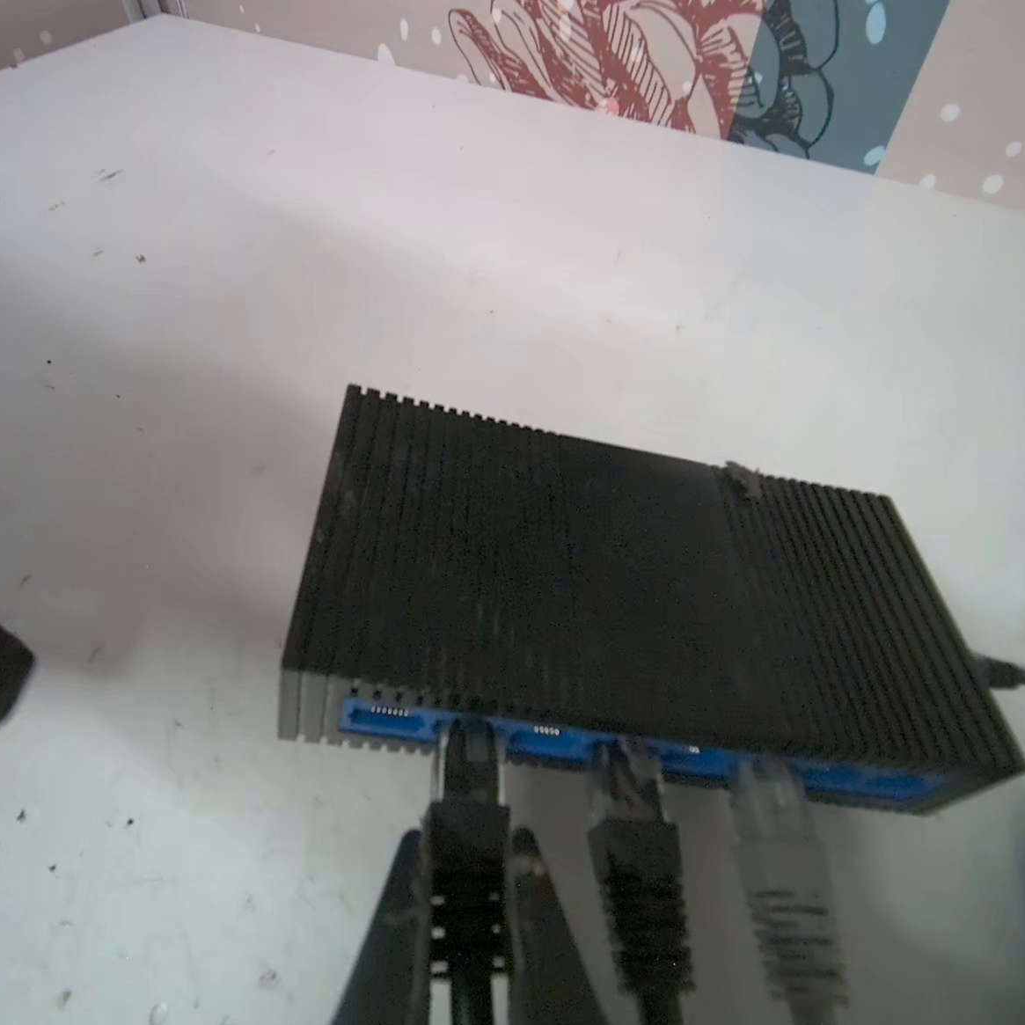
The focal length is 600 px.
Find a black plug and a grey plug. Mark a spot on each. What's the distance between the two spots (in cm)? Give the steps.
Black plug: pixel (467, 878), depth ≈ 8.8 cm
Grey plug: pixel (781, 869), depth ≈ 10.1 cm
Difference across the image ≈ 5.4 cm
Depth difference = 10.1 − 8.8 = 1.3 cm
Straight-line distance = √(difference across the image² + depth difference²) = √(5.4² + 1.3²) = 5.6 cm
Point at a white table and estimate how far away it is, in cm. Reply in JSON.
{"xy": [84, 366], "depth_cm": 23.8}
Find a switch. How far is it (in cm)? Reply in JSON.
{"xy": [623, 586], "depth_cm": 12.1}
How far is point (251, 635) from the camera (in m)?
0.164
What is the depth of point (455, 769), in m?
0.098
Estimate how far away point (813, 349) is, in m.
0.231
